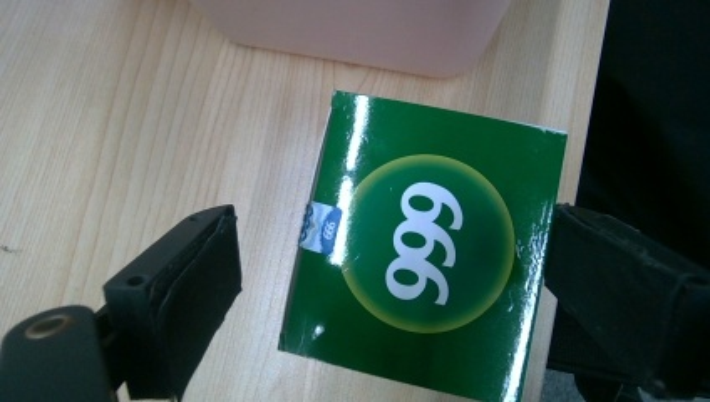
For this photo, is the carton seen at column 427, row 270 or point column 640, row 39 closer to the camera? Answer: The carton seen at column 427, row 270.
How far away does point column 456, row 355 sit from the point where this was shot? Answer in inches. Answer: 4.3in.
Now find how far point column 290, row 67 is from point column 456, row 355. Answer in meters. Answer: 0.165m.
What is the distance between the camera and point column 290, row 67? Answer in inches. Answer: 7.9in.
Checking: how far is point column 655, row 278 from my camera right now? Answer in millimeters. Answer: 64mm.
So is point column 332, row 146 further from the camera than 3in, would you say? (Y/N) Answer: Y.
